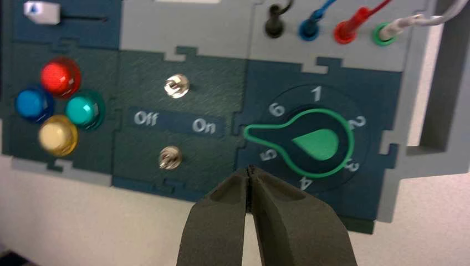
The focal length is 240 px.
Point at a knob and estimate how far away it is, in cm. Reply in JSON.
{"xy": [316, 143], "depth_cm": 13.9}
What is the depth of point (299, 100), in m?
0.16
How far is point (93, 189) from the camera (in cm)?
29.5
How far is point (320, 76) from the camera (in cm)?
15.6
